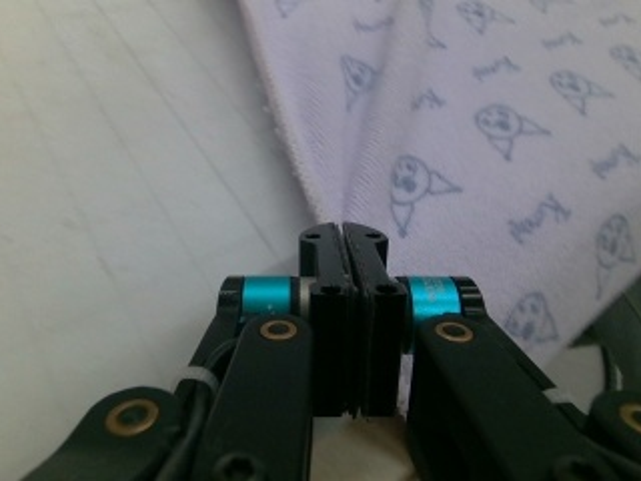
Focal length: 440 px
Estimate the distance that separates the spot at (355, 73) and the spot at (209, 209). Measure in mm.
86 mm
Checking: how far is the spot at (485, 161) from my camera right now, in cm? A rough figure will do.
16 cm
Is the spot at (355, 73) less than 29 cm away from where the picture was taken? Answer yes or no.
yes
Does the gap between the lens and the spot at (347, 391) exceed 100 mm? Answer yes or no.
no
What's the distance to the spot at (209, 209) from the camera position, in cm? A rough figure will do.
12 cm
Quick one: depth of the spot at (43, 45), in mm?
147 mm
